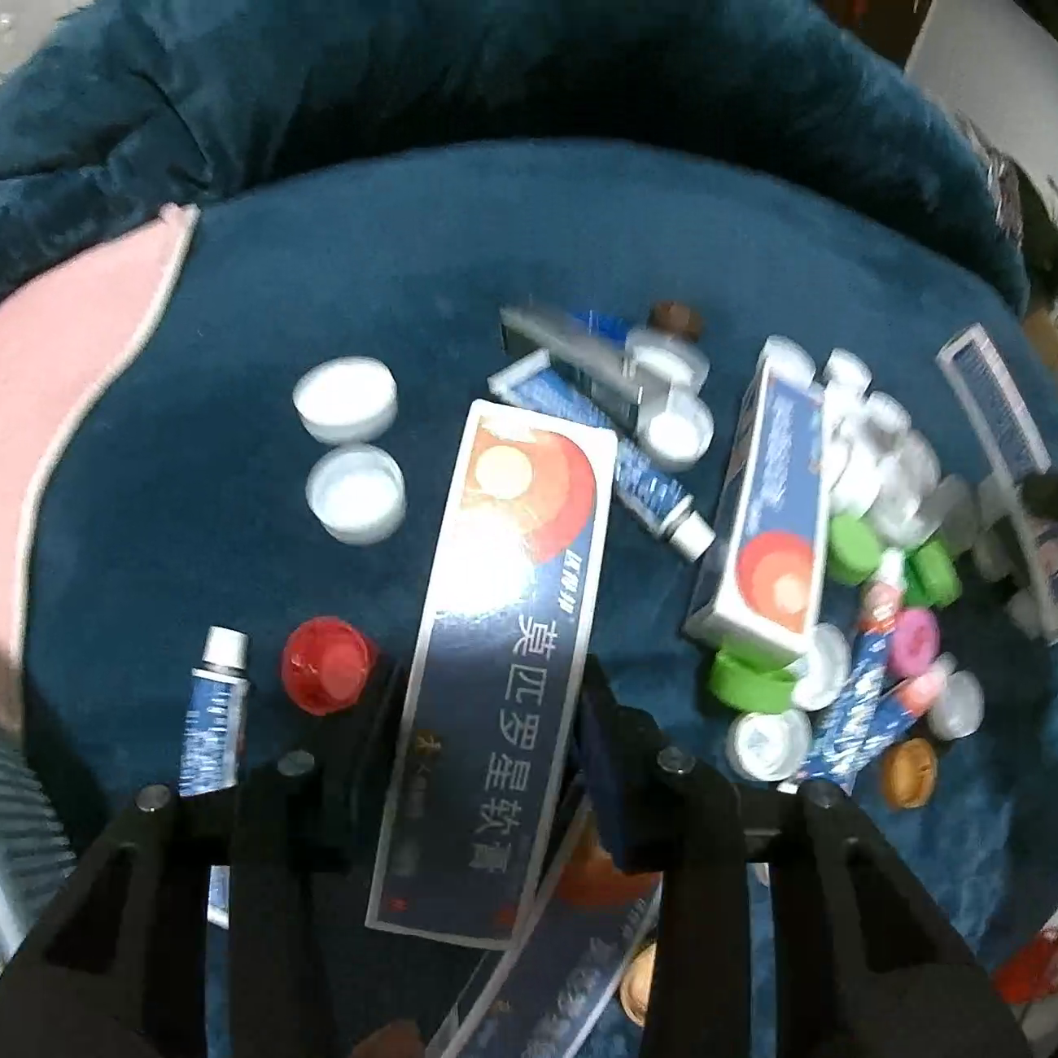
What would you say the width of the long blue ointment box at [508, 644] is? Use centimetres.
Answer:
3.7 centimeters
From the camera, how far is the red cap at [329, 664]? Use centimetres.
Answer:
13.4 centimeters
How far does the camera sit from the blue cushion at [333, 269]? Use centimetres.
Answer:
22.2 centimeters
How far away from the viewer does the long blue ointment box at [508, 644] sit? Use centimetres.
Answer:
11.0 centimeters
